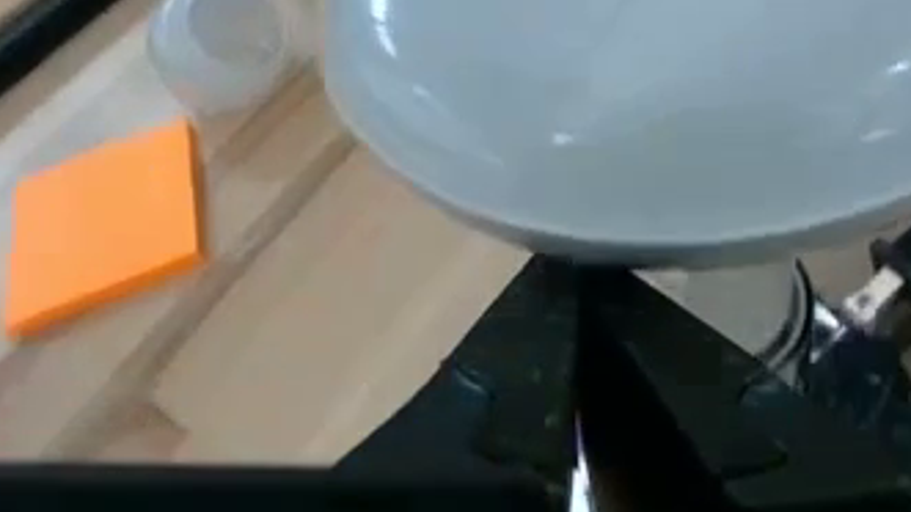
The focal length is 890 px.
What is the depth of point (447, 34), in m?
0.111
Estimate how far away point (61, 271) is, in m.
0.323
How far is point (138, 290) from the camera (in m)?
0.317
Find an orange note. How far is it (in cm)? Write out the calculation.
Location: (105, 213)
Edges: (8, 263), (197, 187)
Apparent size = √((197 - 8)² + (263 - 187)²) = 204 px
Physical size ≈ 7.6 cm
Depth = focal length · physical size / apparent size = 890 · 7.6 / 204 = 33.2 cm
